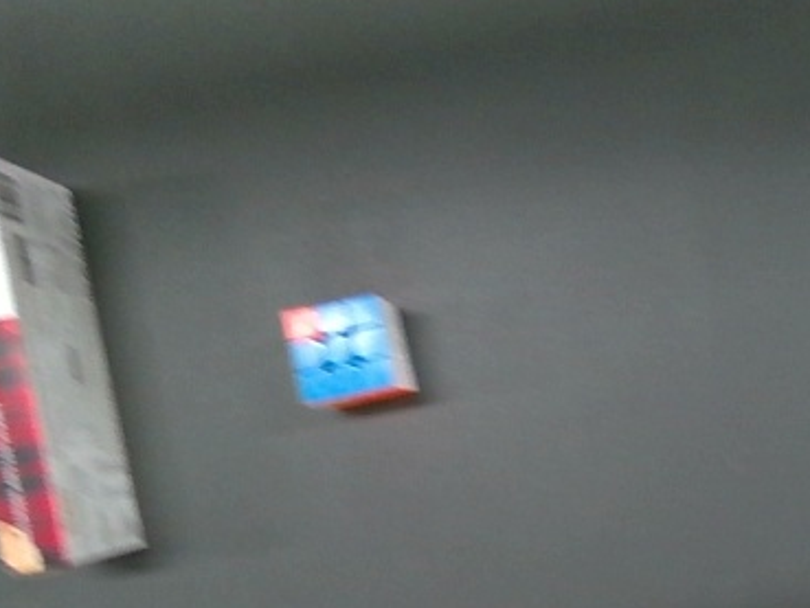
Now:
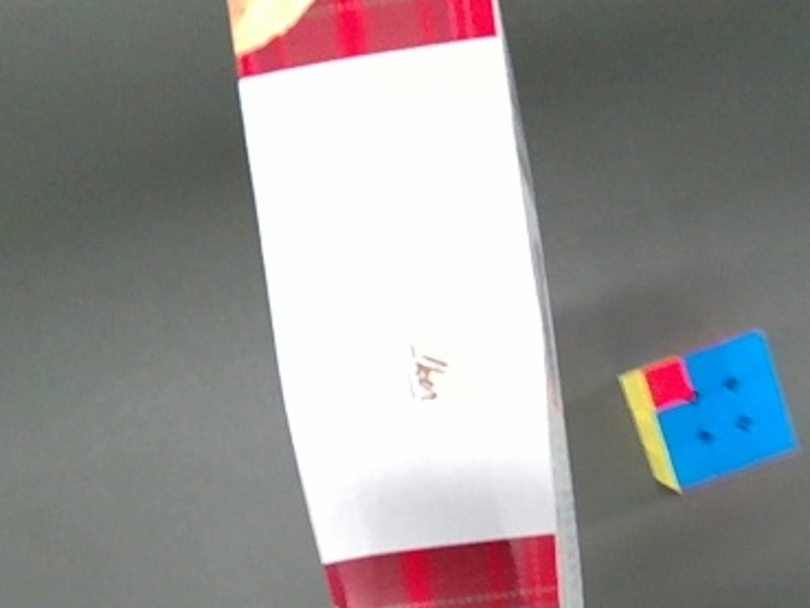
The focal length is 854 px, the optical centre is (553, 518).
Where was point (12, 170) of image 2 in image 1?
out of view
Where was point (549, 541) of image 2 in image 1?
moved
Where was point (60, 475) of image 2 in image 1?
out of view
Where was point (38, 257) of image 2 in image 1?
out of view
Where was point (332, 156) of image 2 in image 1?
out of view
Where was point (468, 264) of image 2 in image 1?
out of view
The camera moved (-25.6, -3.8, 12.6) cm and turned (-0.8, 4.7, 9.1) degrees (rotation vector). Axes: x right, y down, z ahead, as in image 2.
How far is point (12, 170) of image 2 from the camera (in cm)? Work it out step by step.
Match in image 1: out of view, so can't triangulate
Depth by eye ~ 37.8 cm
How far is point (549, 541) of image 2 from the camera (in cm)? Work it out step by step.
Match in image 1: it moved, so can't triangulate
Depth by eye ~ 11.7 cm
